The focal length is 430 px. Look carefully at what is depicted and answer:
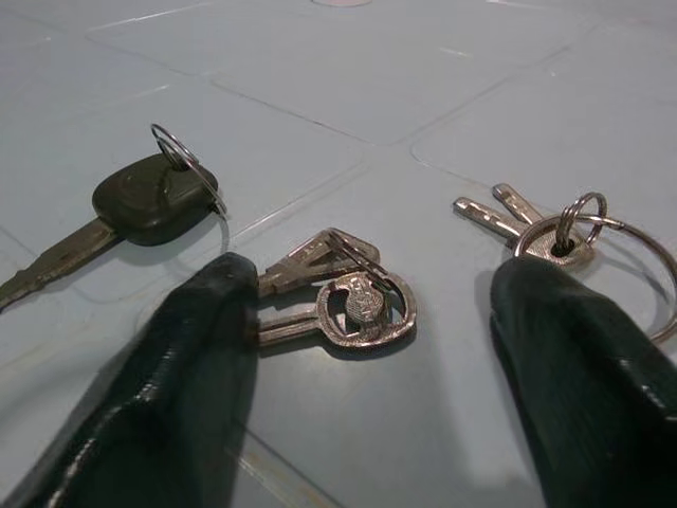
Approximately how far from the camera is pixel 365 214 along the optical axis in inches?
5.37

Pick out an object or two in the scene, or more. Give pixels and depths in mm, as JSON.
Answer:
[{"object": "silver keys", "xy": [339, 296], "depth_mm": 111}]

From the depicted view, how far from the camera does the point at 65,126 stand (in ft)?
0.598

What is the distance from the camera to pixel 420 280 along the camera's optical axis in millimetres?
116

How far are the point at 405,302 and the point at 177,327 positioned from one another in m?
0.056

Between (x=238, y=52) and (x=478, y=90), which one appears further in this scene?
(x=238, y=52)

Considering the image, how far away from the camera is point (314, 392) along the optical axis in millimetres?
94

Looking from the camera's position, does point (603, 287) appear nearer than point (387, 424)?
No

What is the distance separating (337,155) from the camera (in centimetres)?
16.4

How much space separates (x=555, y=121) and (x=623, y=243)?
3.09 inches

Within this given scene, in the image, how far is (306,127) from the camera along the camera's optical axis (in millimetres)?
180

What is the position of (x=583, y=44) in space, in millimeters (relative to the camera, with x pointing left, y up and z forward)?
(-143, 120, 250)

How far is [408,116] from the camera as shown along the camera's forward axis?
0.610ft

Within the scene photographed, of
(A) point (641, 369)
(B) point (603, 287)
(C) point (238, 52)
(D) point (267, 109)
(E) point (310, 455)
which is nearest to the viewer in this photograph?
(A) point (641, 369)

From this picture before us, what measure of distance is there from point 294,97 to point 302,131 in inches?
1.29

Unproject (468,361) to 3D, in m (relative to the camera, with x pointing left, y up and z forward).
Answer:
(-0.030, -0.026, 0.099)

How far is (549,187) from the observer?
0.145 m

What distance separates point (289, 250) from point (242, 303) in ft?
0.122
